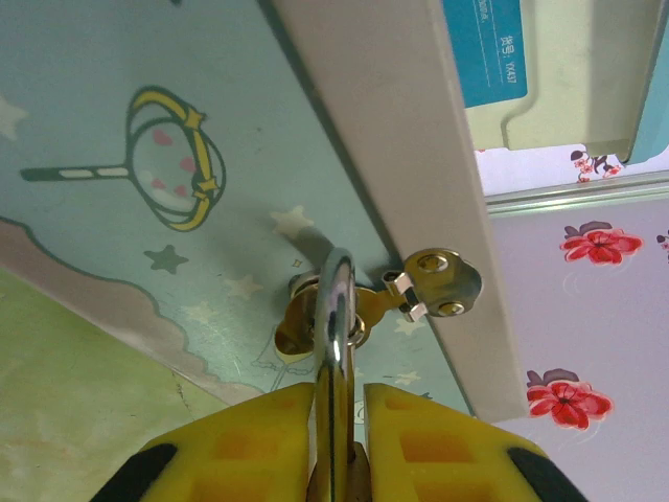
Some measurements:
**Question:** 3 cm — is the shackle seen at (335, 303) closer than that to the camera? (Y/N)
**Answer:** N.

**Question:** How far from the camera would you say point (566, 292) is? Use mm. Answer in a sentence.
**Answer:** The depth of point (566, 292) is 695 mm.

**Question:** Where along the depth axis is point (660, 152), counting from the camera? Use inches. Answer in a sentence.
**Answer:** The camera sees point (660, 152) at a depth of 8.7 in.

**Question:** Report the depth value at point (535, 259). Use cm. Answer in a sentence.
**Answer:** The z-distance from the camera to point (535, 259) is 74.3 cm.

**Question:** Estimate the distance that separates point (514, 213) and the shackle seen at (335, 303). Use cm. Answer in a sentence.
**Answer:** As the crow flies, point (514, 213) to the shackle seen at (335, 303) is 81.0 cm.

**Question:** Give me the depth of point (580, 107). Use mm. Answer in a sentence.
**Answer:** Point (580, 107) sits 215 mm from the camera.

